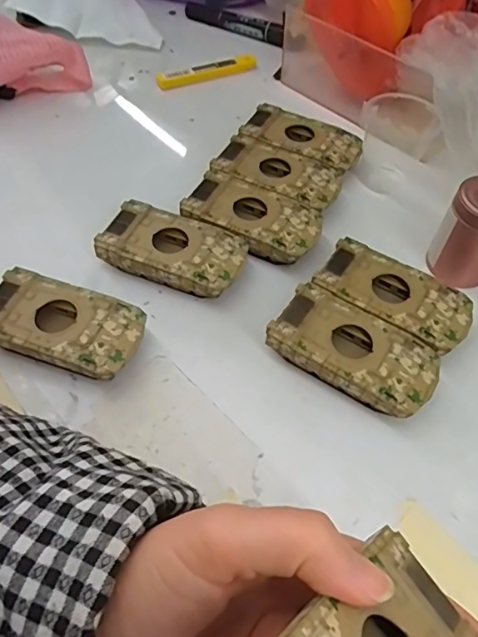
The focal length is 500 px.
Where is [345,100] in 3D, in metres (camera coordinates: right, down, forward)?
(0.103, -0.212, 0.487)

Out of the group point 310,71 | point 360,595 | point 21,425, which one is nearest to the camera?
point 360,595

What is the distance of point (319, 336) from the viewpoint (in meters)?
0.299

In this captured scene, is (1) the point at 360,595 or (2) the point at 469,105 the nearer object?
(1) the point at 360,595

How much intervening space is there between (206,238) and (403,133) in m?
0.215

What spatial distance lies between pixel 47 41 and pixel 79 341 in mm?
313

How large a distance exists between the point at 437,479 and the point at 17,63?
46.4cm

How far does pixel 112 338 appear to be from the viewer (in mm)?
295

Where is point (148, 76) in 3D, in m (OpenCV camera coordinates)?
(-0.092, -0.247, 0.511)

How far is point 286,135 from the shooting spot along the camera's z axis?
421 millimetres

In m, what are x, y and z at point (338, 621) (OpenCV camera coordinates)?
(0.029, 0.087, 0.144)

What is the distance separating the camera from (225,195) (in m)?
0.368

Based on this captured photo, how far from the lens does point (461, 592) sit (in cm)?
24.5

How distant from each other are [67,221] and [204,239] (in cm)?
28.0

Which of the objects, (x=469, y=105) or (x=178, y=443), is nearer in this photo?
(x=178, y=443)

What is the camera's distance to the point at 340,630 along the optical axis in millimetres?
142

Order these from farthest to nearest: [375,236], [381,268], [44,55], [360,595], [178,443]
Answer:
[44,55], [375,236], [381,268], [178,443], [360,595]

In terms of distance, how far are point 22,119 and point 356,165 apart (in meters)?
0.306

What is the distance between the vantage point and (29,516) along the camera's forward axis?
0.554 ft

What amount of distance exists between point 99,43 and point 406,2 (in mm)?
298

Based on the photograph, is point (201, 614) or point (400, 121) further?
point (400, 121)

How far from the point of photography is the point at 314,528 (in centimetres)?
15.1

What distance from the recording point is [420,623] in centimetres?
16.4
